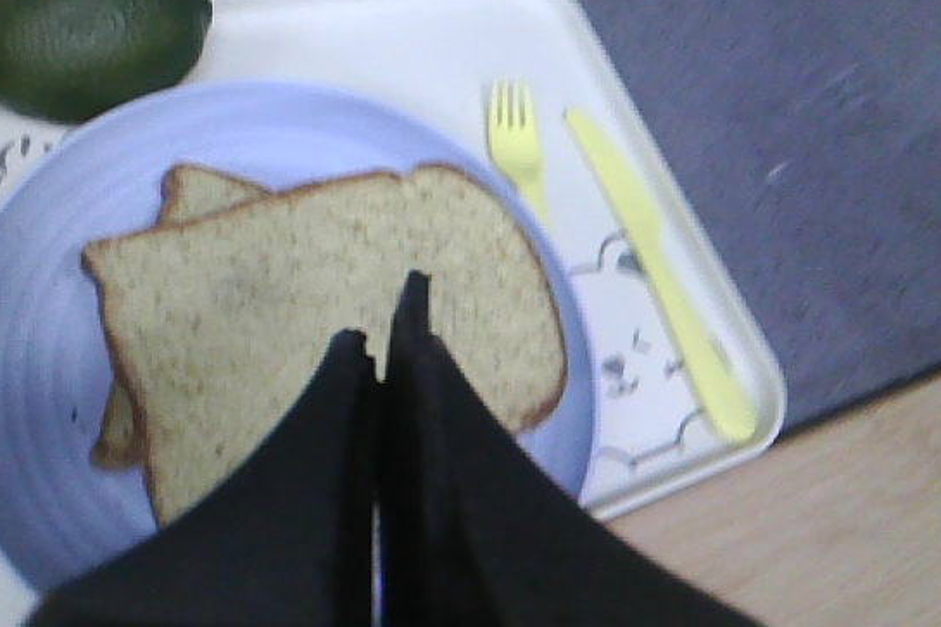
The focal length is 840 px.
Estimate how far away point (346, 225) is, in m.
0.28
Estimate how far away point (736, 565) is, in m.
0.33
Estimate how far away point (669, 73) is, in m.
0.46
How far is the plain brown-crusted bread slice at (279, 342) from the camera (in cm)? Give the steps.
True size ≈ 13.7 cm
Opposite edges: (126, 382), (542, 274)
Size in pixels = √((542 - 126)² + (382 - 274)²) = 430 px
Distance = focal length × true size / size in pixels = 840 × 13.7 / 430 = 26.8 cm
